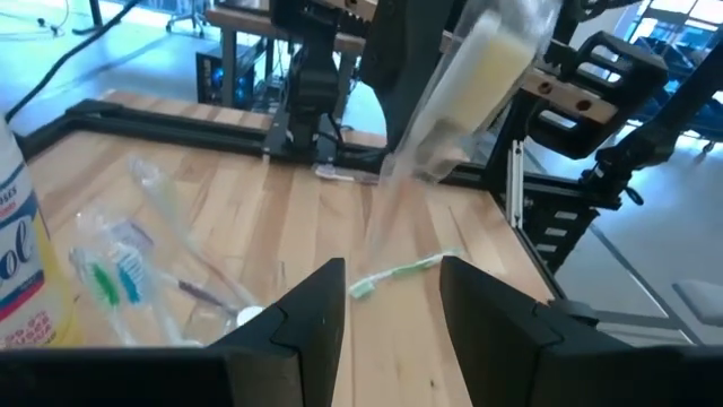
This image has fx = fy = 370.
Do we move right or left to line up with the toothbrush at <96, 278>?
left
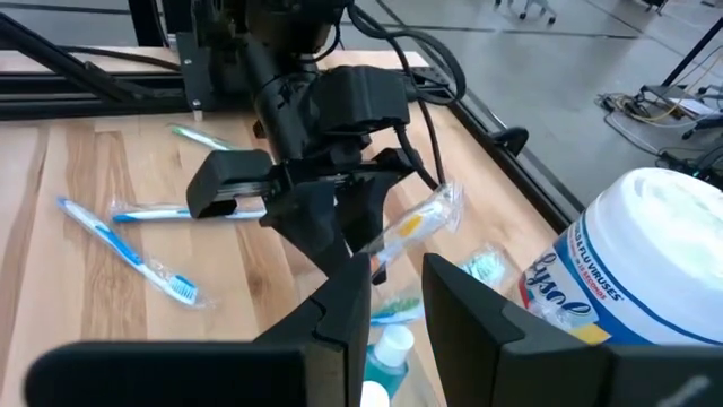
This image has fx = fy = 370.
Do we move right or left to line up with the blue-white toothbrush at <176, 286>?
left
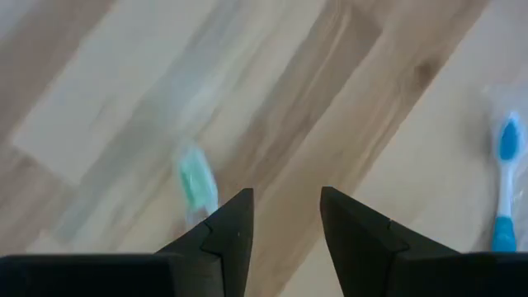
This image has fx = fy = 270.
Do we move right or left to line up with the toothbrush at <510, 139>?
right
